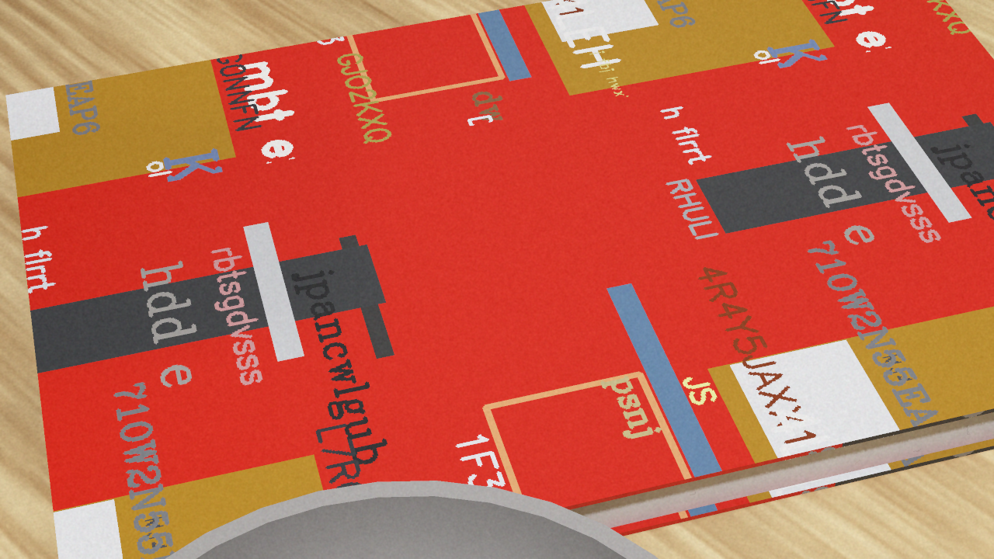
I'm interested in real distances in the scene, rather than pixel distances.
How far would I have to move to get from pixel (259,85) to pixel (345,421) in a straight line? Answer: Just about 0.098 m.
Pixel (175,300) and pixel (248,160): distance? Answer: Close to 0.041 m.
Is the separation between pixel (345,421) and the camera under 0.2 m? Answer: no
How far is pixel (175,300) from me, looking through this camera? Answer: 0.319 m.
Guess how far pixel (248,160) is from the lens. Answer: It's 0.348 m away.
